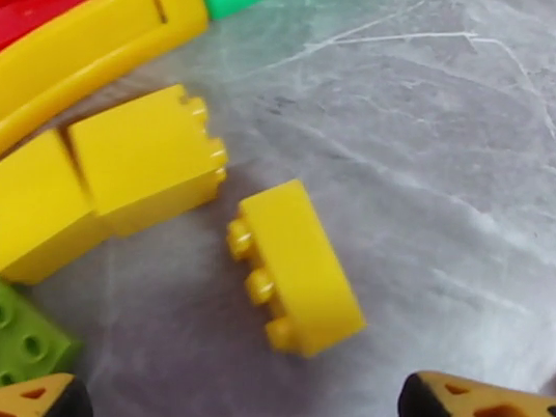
If you cut the photo in half but wanted to keep the part of the yellow bin seen at (x=52, y=66), which half would you keep, left or right?
Answer: left
To put the yellow bin seen at (x=52, y=66) at the image centre by sliding the object itself, should it move left or right?
Answer: right
